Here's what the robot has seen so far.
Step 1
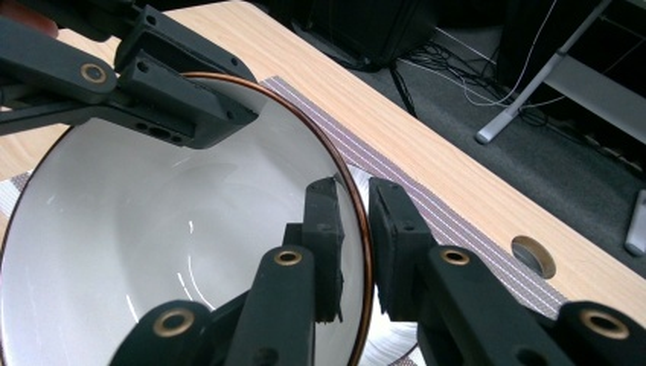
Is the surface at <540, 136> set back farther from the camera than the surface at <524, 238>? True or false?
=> True.
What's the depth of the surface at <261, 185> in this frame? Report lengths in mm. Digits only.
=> 126
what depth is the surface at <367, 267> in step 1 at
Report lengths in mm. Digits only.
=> 73
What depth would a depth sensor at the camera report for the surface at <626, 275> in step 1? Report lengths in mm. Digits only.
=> 362
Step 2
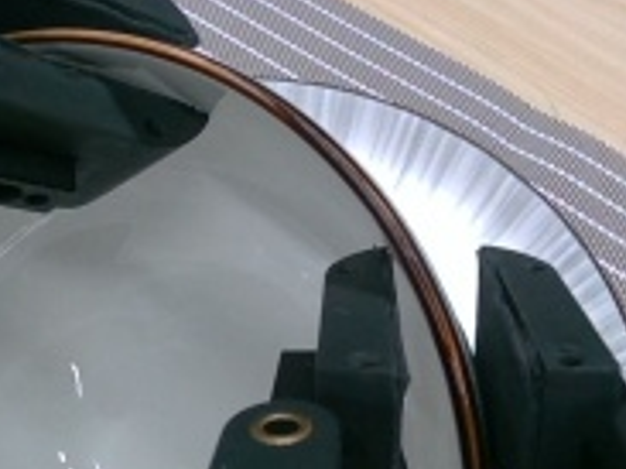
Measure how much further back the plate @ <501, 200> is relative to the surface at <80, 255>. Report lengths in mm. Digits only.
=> 79
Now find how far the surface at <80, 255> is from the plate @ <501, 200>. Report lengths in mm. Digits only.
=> 124
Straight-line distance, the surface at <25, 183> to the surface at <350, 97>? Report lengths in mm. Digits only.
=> 146
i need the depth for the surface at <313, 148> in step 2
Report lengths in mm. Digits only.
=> 93
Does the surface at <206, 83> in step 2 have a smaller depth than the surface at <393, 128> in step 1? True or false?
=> True.
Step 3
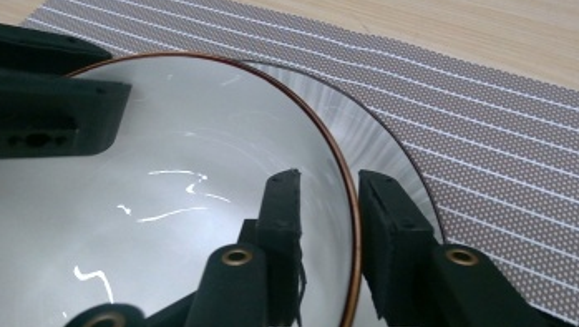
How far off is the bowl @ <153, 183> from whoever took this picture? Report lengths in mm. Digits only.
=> 137
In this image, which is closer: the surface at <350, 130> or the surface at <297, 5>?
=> surface at <350, 130>
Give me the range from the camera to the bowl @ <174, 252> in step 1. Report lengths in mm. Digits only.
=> 136
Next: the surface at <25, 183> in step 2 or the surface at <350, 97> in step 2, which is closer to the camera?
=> surface at <25, 183> in step 2
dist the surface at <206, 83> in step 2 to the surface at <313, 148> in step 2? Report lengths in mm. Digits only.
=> 15
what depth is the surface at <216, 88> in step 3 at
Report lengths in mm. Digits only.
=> 99
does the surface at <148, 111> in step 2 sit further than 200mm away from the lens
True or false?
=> False.
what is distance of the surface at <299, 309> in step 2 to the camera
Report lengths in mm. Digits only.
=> 128
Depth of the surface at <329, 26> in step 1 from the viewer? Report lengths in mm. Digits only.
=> 1641
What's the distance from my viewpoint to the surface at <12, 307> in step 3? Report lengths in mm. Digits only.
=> 120
